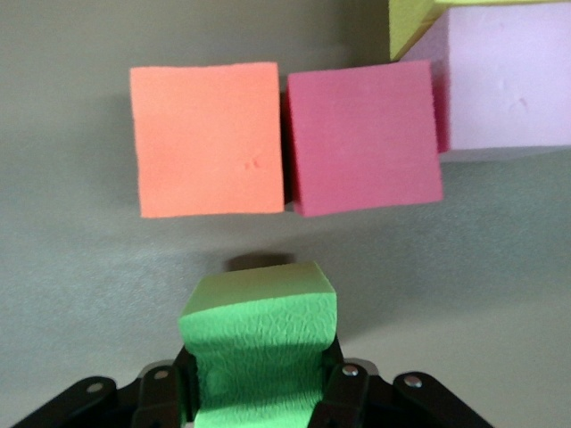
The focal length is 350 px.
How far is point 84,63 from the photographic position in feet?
0.63

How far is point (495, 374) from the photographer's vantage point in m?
0.21

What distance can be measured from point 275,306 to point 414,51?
5.65 inches

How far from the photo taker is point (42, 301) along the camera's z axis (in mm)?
197

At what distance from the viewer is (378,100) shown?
0.14 m

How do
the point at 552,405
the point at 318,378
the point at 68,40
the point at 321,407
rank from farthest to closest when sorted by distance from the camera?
the point at 552,405 → the point at 68,40 → the point at 318,378 → the point at 321,407

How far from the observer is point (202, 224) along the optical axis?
0.20 meters

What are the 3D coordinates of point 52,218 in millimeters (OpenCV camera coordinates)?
(-135, 1, 196)

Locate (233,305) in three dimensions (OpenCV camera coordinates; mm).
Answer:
(-20, 32, 124)

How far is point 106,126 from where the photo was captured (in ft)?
0.64

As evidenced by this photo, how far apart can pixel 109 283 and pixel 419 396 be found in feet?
0.57

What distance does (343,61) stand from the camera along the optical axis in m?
0.20

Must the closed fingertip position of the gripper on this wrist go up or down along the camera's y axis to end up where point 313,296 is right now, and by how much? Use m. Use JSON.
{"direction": "up", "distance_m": 0.030}

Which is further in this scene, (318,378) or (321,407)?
(318,378)

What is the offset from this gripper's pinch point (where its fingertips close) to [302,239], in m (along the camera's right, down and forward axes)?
(0.019, -0.046, 0.039)

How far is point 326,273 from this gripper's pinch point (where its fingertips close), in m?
0.06

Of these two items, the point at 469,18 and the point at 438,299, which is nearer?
the point at 469,18

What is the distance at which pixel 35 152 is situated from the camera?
19.4cm

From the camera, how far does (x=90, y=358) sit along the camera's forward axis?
7.87 inches

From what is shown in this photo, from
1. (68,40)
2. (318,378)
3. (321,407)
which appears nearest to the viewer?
(321,407)

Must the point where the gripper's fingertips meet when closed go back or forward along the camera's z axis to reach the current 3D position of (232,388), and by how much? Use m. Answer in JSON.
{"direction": "back", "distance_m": 0.035}

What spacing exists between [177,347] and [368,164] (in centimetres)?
15.1

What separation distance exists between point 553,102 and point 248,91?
0.421ft

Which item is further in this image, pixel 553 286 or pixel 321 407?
pixel 553 286

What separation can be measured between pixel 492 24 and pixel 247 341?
0.530 ft

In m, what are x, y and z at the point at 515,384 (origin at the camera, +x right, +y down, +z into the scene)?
(0.141, 0.105, 0.212)
